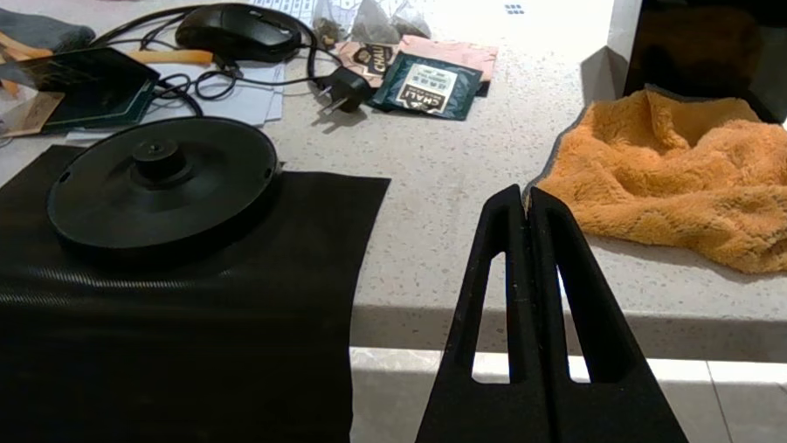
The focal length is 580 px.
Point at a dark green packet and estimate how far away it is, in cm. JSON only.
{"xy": [430, 86], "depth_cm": 46.8}
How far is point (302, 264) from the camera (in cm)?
33.1
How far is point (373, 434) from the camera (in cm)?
118.4
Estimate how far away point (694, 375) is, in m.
1.276
